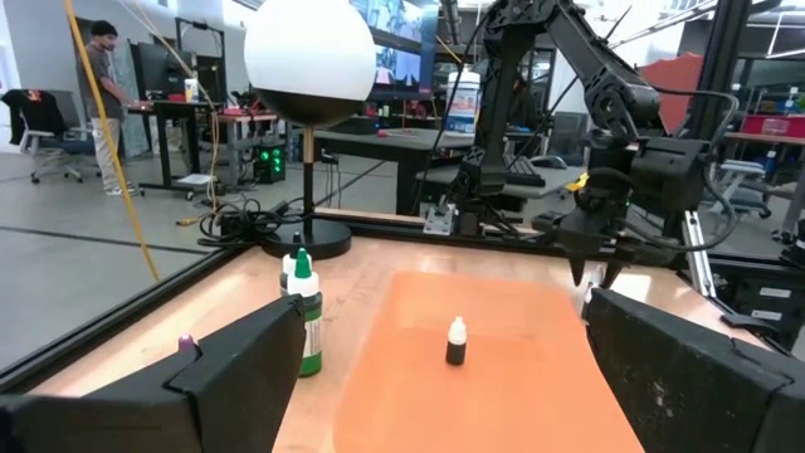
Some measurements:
Should the robot move its gripper left or right to line up with the orange tray at x=523, y=400? Return JSON.
=> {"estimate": "right"}
if the bottle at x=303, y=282 stays where it is, does the gripper have to go left to line up with it? Return JSON.
=> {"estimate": true}
On screen, must the bottle move down or up to reach the orange tray at x=523, y=400? Return JSON.
=> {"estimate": "down"}
